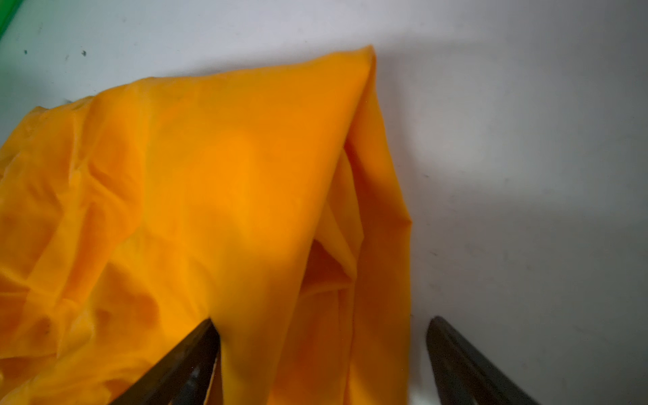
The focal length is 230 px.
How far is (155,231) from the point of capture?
10.7 cm

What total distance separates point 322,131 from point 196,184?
0.057 metres

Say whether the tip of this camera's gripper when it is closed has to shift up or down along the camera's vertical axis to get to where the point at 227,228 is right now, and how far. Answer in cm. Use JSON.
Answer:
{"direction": "up", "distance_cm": 3.9}

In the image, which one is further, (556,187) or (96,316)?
(96,316)

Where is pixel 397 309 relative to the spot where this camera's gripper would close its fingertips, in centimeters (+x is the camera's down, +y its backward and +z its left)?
(-0.6, -0.3, -3.3)

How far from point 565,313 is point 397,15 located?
13.6 centimetres

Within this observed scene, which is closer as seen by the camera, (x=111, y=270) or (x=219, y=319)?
(x=219, y=319)

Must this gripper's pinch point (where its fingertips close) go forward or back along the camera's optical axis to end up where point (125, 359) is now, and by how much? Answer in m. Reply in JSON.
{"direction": "forward", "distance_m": 0.019}

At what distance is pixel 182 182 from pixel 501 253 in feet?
0.446

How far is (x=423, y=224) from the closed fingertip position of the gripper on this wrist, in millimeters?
61

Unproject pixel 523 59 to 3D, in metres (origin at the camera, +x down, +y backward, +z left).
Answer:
(-0.054, -0.093, -0.082)

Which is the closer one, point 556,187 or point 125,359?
point 556,187

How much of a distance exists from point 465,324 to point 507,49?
0.109 metres

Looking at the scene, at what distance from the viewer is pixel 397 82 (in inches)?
4.18

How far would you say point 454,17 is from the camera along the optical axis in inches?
4.01

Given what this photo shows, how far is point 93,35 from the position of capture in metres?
0.186

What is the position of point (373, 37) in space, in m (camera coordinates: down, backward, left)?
(-0.074, -0.111, -0.025)

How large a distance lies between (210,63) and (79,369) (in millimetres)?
171

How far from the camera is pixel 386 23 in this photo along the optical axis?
0.361 feet

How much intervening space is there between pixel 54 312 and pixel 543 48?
0.944ft

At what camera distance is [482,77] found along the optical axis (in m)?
0.097

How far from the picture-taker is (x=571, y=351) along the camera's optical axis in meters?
0.082

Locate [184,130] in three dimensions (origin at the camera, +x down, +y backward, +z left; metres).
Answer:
(-0.028, -0.100, 0.061)

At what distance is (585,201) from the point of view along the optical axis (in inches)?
3.32

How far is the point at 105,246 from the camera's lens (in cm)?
13.5
